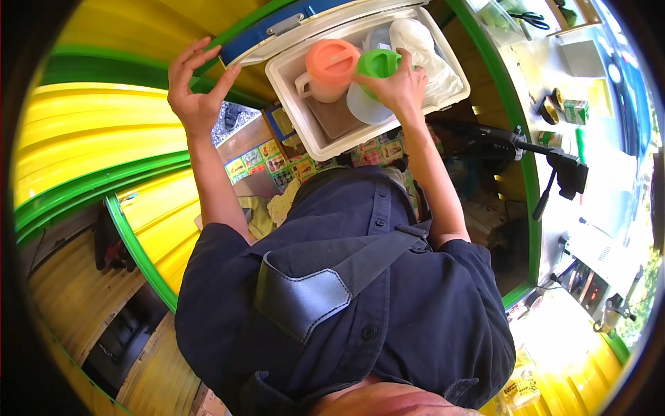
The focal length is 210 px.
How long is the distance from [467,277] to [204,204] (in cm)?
41.9

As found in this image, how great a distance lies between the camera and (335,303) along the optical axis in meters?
0.172

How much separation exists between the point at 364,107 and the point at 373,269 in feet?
1.257

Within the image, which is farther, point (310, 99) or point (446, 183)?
point (310, 99)

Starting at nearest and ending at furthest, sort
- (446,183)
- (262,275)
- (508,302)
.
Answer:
(262,275), (446,183), (508,302)

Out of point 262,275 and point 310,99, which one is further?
point 310,99

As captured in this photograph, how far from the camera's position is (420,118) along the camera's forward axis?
33.0cm

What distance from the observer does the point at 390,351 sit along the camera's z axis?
0.136m

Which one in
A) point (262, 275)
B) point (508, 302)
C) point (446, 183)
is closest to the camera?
point (262, 275)

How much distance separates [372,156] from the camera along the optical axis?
1311 millimetres

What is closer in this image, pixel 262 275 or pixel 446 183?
pixel 262 275

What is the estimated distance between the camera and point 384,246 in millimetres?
243

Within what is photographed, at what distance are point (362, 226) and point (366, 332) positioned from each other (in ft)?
0.490

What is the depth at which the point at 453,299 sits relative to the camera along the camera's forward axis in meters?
0.182

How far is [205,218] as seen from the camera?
0.341 metres

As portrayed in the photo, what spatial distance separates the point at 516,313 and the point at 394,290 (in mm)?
953

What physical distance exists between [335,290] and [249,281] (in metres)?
0.088

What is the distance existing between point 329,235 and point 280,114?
46.9cm

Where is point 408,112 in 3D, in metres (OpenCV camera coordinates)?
(0.111, -0.146, 0.320)

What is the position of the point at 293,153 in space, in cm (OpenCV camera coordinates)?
(-20.3, -20.0, 86.7)

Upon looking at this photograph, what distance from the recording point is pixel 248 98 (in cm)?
82.1

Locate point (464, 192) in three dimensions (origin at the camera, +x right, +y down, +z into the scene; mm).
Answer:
(839, -59, 1292)

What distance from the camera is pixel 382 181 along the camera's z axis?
391mm
